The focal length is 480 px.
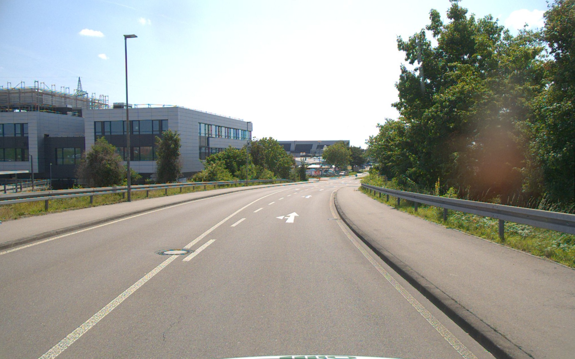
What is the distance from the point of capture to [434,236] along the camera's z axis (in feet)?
36.8

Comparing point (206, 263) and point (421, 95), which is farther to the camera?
point (421, 95)

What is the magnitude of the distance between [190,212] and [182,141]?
87.6 ft

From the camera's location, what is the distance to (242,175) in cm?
6767

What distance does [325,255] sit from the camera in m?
9.51

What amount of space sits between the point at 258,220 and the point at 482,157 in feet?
31.7

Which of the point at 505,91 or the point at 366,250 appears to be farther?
the point at 505,91

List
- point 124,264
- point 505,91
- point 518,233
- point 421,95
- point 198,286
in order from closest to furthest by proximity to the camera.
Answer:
point 198,286 < point 124,264 < point 518,233 < point 505,91 < point 421,95

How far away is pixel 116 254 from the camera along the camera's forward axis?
362 inches

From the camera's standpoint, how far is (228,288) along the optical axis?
21.4 feet

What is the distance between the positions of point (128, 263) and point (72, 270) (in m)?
0.92

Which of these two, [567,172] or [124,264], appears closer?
[124,264]

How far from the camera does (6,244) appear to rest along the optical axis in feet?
31.6

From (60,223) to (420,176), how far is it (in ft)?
60.1

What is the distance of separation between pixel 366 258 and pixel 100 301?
16.2 ft

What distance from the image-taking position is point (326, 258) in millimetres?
9155

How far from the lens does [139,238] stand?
11.4 m

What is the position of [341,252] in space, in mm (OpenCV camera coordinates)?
(992, 1479, 9805)

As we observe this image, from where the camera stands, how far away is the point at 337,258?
908 cm

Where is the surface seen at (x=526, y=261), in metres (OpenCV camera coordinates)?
(3.77, 1.31, 7.76)

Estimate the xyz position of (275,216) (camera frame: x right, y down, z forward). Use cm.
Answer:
(-63, 143, 1837)

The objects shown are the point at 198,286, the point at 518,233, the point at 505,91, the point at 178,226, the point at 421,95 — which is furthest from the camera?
the point at 421,95

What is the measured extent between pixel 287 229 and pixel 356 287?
7.33 m
